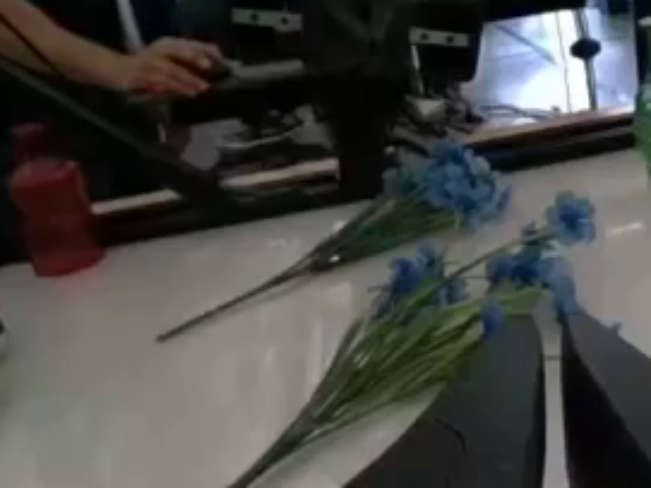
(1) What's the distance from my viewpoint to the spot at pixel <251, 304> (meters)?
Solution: 0.59 m
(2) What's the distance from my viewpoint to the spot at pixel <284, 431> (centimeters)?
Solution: 41 cm
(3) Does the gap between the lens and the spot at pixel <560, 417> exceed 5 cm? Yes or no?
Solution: yes
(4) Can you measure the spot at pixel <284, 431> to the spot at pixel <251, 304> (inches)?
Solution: 7 in
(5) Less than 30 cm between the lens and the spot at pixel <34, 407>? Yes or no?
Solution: no
